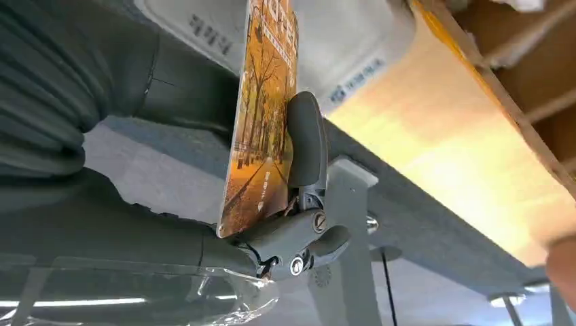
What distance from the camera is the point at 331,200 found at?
4.359ft

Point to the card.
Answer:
[261,115]

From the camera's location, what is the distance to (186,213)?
187.0cm

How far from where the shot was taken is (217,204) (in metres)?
1.77
